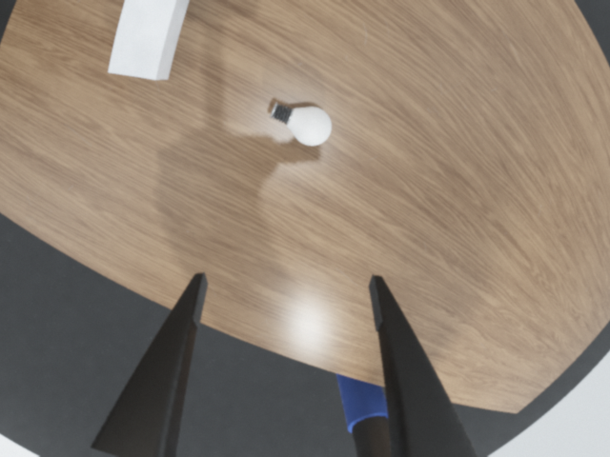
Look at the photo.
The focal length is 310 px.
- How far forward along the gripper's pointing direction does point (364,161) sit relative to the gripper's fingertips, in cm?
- About 18.7 centimetres along the axis.
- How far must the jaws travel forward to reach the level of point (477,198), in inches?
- 7.4 inches more.
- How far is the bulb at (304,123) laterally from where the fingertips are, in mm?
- Estimate: 13 millimetres right.
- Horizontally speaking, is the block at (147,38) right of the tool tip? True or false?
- false
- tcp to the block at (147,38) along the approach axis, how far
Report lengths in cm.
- Roughly 17.4 centimetres ahead of the tips.
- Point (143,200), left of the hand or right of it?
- Point (143,200)? left.
